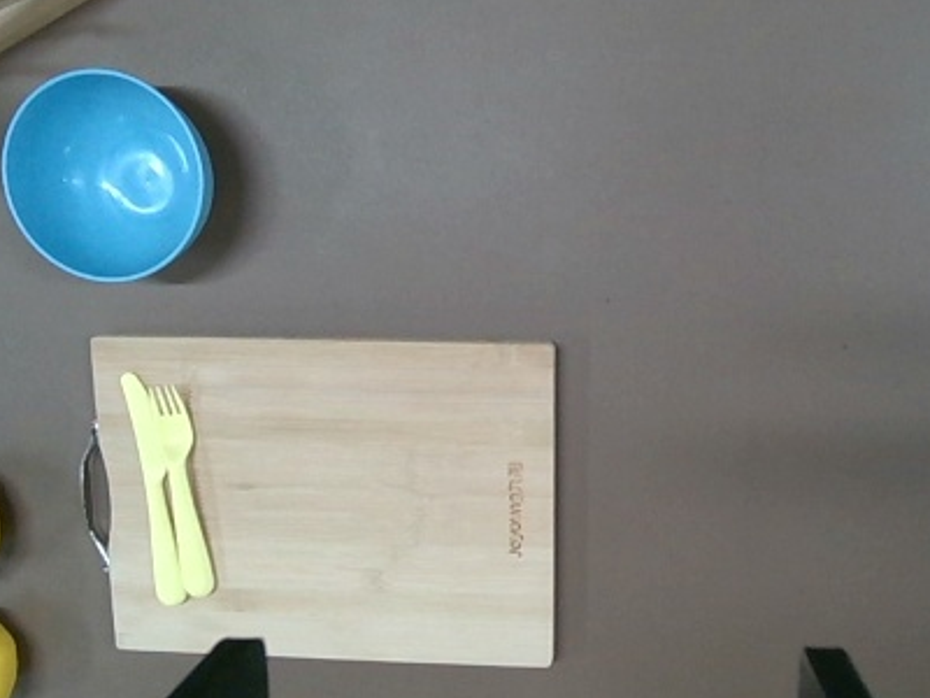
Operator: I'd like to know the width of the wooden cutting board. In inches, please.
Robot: 12.6 inches
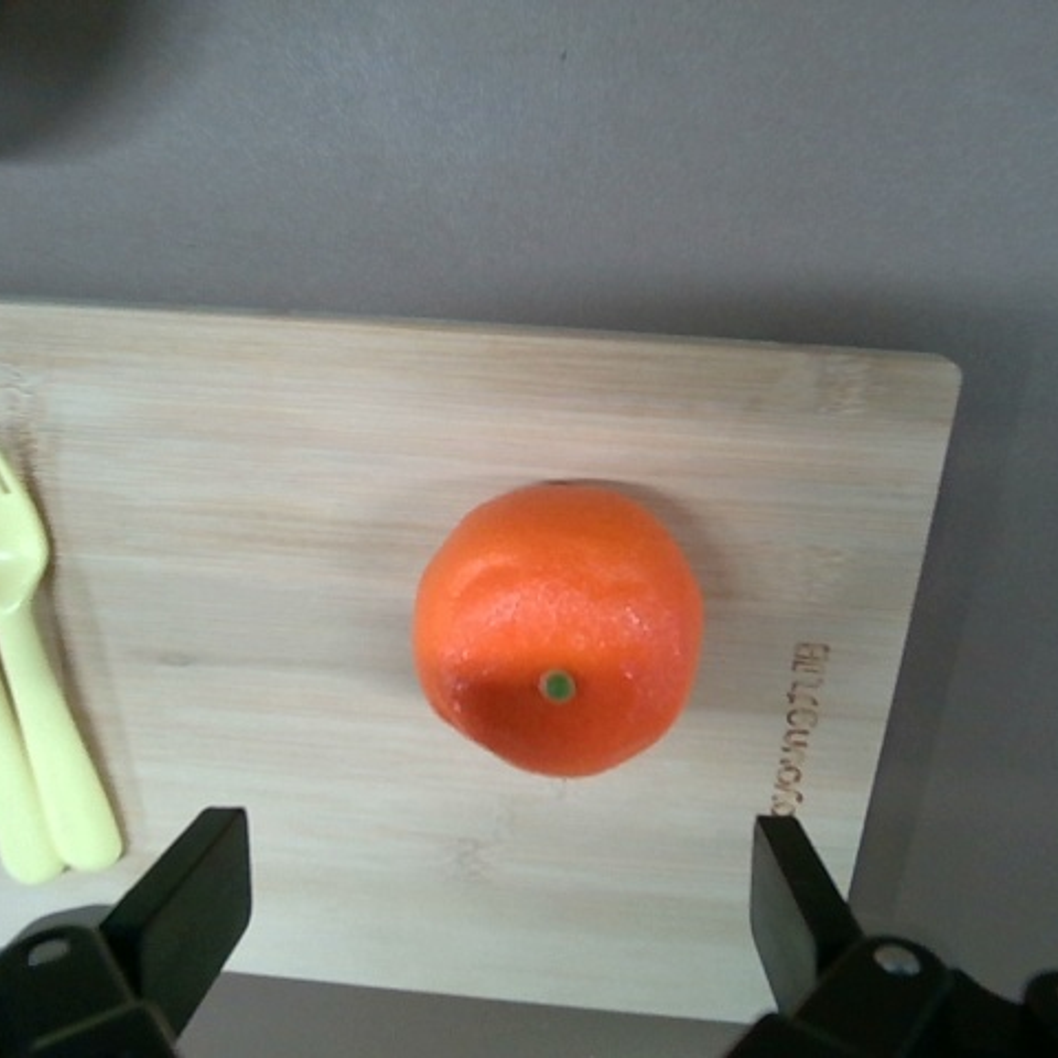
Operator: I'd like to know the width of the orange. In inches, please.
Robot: 2.8 inches
